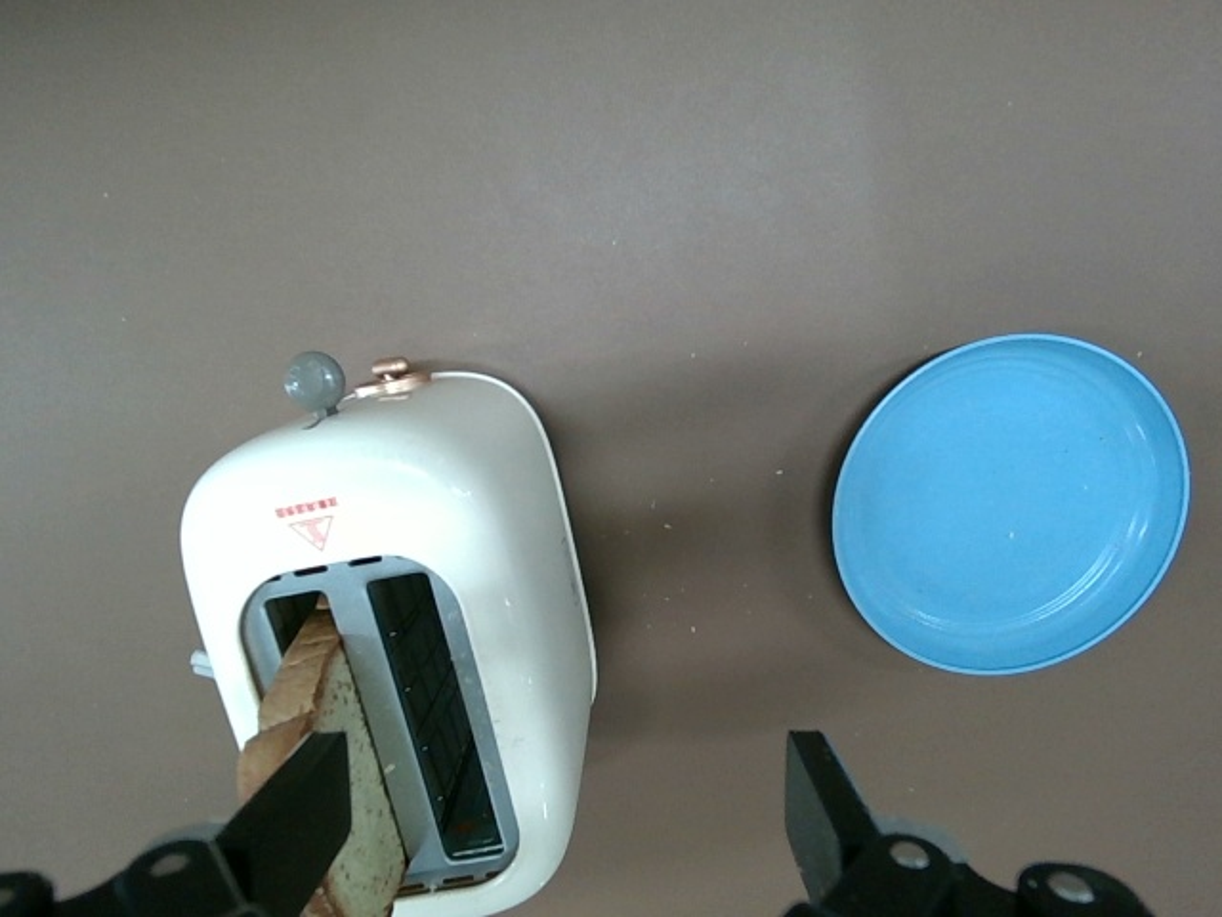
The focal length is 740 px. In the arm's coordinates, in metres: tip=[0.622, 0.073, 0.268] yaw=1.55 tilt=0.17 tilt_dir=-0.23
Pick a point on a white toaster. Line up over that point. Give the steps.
White toaster: pixel (518, 554)
Spot straight below the gripper: (615, 454)
Offset right in the picture ≈ -0.034 m
Offset up in the picture ≈ -0.006 m
Picture right, in the arm's axes = (cos(yaw), sin(yaw)) = (cos(1.55), sin(1.55)) = (0.021, 1.000)
Picture up, in the arm's axes = (-sin(yaw), cos(yaw)) = (-1.000, 0.021)
Move = offset right × picture right + offset up × picture up = -0.034 × (0.021, 1.000) + (-0.006) × (-1.000, 0.021) = (0.005, -0.034) m
Target = tip + move = (0.622, 0.073) + (0.005, -0.034) = (0.627, 0.039) m
Distance to move = √(0.005² + (-0.034)²) = 0.034 m
Already lined up (within 0.02 m)? 0.034 ≥ 0.02, so no
